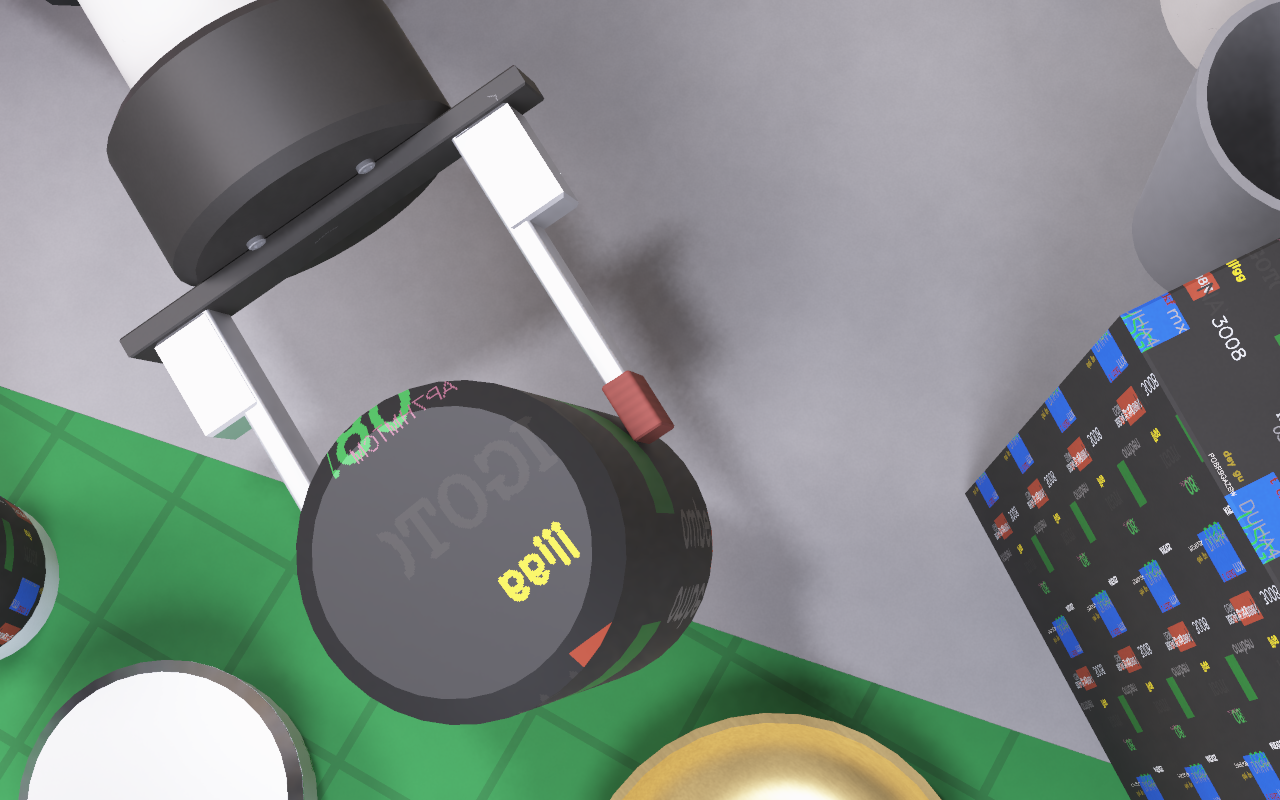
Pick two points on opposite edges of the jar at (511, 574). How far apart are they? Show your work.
Actual span ~ 7.3 cm
Endpoints: (443, 381), (556, 700)
Span in pixels = sqrt((556 - 443)**2 + (700 - 381)**2) = 338 px
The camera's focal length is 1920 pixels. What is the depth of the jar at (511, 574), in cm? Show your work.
Depth = focal length * actual span / span in pixels = 1920 * 7.3 / 338 = 41.5 cm
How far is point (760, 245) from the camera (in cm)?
64.7
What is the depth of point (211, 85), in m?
0.456
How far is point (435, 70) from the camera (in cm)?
66.2
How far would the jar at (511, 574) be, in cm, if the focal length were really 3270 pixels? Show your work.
Depth = focal length * actual span / span in pixels = 3270 * 7.3 / 338 = 70.6 cm
